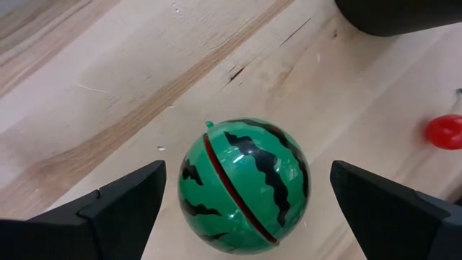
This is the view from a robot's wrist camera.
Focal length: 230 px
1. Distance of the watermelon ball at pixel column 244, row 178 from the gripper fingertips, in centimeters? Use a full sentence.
From the fingertips, the distance to the watermelon ball at pixel column 244, row 178 comes to 2.4 centimeters.
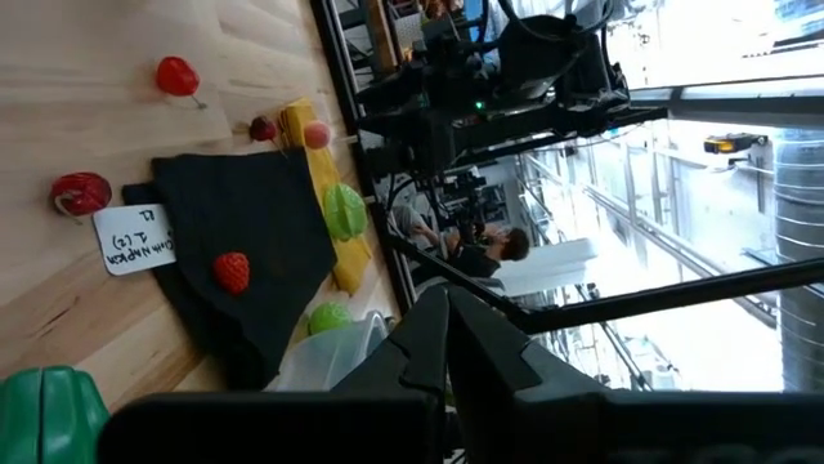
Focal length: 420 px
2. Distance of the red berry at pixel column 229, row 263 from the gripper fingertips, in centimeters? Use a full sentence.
From the fingertips, the distance to the red berry at pixel column 229, row 263 comes to 22.0 centimeters.
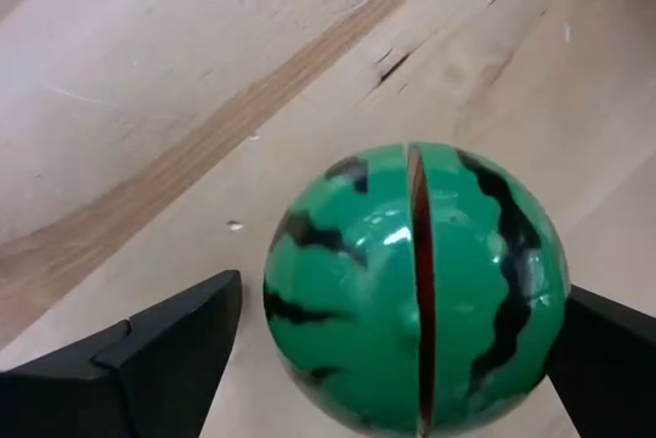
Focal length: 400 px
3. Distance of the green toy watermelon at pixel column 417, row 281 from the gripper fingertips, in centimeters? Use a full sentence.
From the fingertips, the distance to the green toy watermelon at pixel column 417, row 281 comes to 4.1 centimeters.
